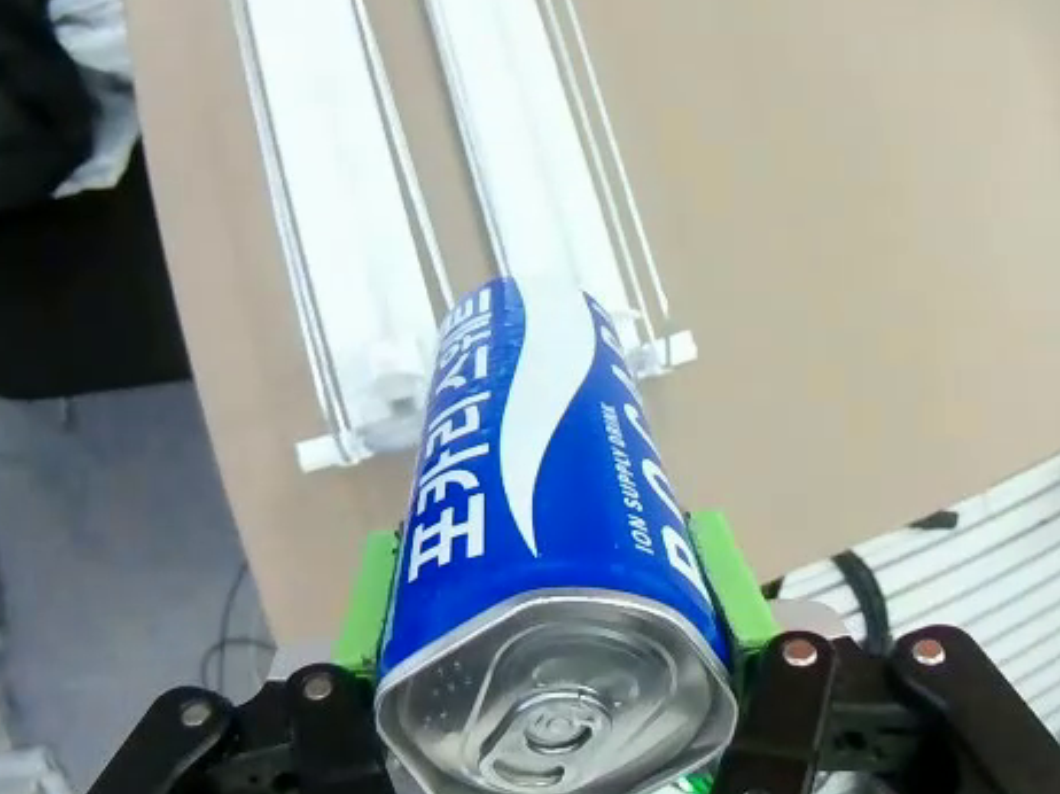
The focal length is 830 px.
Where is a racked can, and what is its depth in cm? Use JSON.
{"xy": [551, 687], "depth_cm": 10.4}
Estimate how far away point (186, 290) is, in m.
0.480
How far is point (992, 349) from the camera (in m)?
0.531
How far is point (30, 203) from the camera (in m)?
0.871
